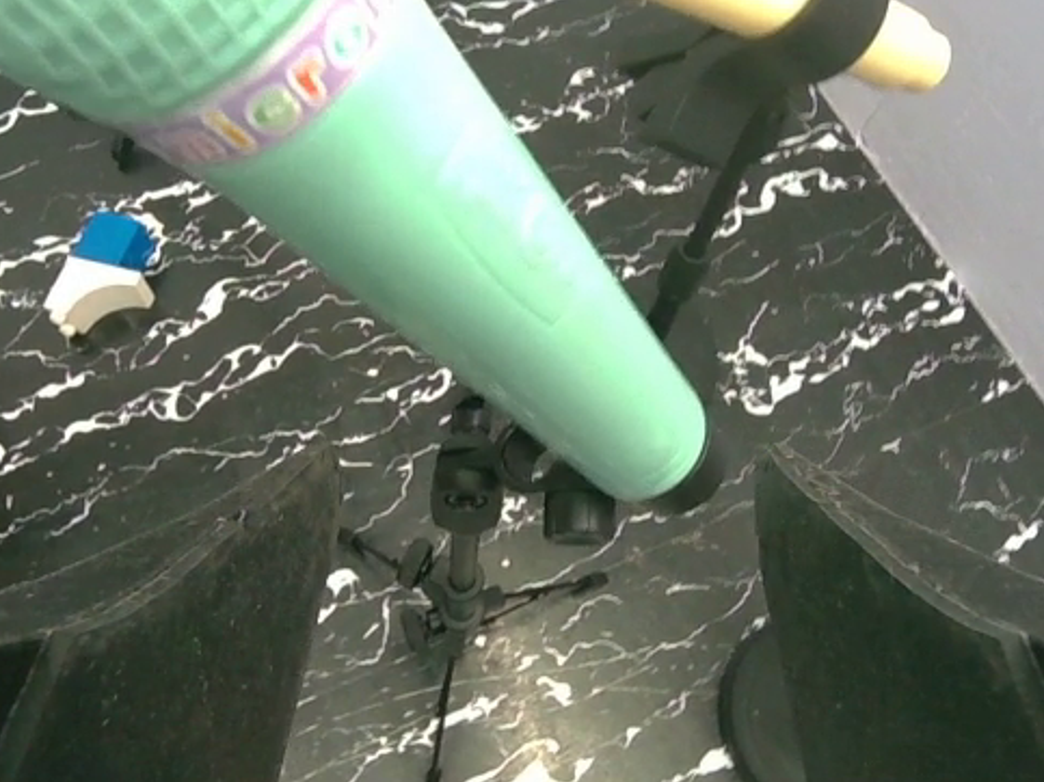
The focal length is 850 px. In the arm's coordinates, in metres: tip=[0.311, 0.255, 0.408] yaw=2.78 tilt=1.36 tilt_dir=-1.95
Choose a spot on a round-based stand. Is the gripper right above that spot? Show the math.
Round-based stand: pixel (755, 703)
Going straight down, the gripper lands at: (465, 707)
Gap right in the image ≈ 0.168 m
Gap up in the image ≈ 0.004 m
Image right, in the arm's axes = (cos(yaw), sin(yaw)) = (cos(2.78), sin(2.78)) = (-0.935, 0.354)
Image up, in the arm's axes = (-sin(yaw), cos(yaw)) = (-0.354, -0.935)
Move = gap right × image right + gap up × image up = 0.168 × (-0.935, 0.354) + 0.004 × (-0.354, -0.935) = (-0.158, 0.056) m
Target = tip + move = (0.311, 0.255) + (-0.158, 0.056) = (0.153, 0.311) m
Length of the move = √((-0.158)² + 0.056²) = 0.168 m
Lined up (within 0.02 m)? 0.168 ≥ 0.02, so no
